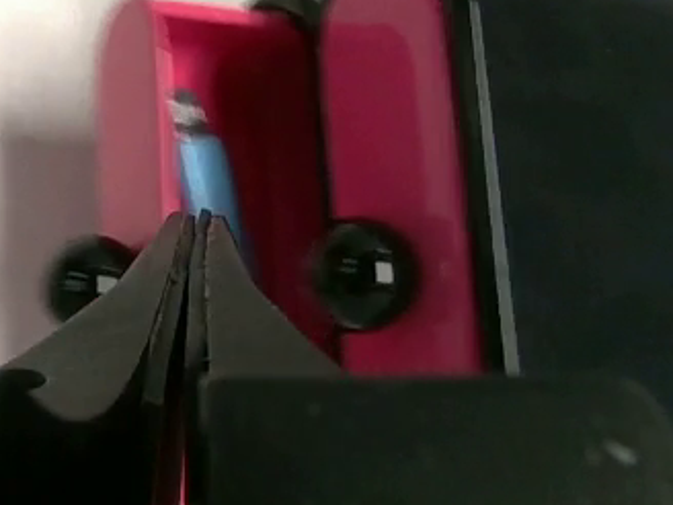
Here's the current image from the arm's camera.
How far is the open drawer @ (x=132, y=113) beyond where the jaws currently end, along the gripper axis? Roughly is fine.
about 8 centimeters
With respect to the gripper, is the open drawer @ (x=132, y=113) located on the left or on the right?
left
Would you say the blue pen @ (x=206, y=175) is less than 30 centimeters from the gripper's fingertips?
yes
